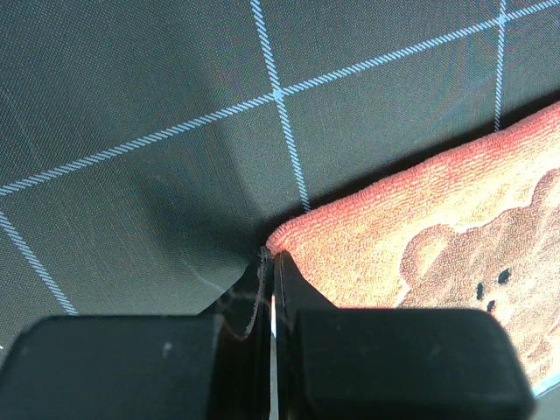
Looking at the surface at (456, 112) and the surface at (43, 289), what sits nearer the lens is the surface at (43, 289).
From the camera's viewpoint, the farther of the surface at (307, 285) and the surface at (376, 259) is the surface at (376, 259).
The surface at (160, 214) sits 13 cm from the camera.
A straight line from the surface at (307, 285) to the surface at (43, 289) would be 10 cm long.
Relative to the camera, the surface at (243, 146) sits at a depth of 13 cm.
